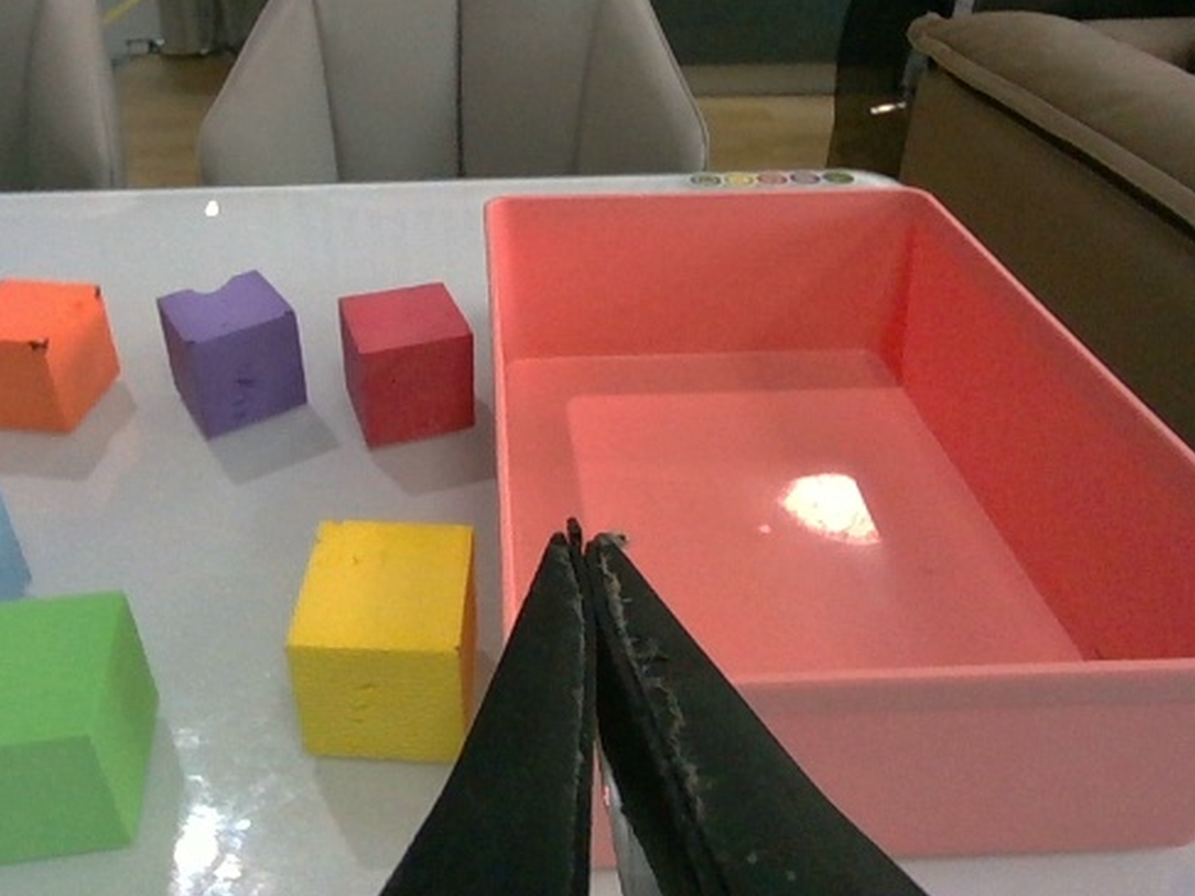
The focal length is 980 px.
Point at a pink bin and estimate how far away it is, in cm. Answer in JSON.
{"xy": [963, 570], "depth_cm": 43.3}
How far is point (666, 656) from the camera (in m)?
0.08
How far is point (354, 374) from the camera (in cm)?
51.6
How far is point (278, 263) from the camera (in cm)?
71.1
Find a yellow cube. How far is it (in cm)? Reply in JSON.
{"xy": [384, 612], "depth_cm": 34.1}
